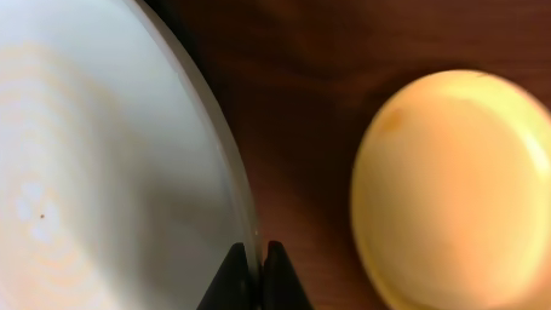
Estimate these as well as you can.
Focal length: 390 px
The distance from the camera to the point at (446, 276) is 0.286 meters.
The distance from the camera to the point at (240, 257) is 0.084 meters.
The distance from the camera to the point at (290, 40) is 0.271 meters.
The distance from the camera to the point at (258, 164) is 0.257 meters.
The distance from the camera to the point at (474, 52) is 0.315 meters.
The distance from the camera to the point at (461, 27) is 0.314 meters.
